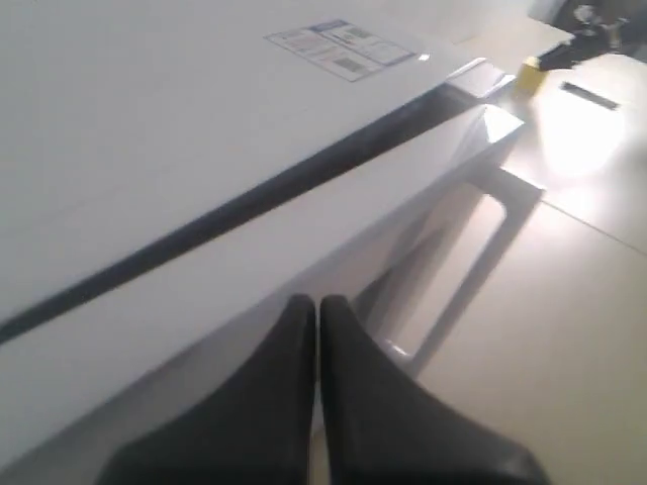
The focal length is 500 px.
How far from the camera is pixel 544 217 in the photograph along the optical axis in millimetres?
725

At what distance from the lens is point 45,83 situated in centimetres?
20.6

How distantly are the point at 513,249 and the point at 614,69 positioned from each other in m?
1.152

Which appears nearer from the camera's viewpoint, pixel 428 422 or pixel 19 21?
pixel 428 422

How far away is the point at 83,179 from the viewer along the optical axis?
165 millimetres

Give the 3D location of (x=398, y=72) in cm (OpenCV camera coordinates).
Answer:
(4.6, -8.8, 29.8)

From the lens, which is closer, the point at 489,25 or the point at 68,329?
the point at 68,329

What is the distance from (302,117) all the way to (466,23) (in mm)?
1181

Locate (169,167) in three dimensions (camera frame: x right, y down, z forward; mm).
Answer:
(-55, -19, 179)

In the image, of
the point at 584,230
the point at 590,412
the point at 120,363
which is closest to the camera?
the point at 120,363

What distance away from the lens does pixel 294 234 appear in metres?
0.163

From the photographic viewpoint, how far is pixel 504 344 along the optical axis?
0.510 metres

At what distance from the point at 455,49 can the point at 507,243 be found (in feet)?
0.473

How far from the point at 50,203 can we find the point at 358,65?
0.643 feet

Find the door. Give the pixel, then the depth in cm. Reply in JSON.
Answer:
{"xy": [254, 293], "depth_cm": 14.0}

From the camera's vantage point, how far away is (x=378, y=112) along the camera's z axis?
0.813ft

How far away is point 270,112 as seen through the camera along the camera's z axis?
0.225 meters

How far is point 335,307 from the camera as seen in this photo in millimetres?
105
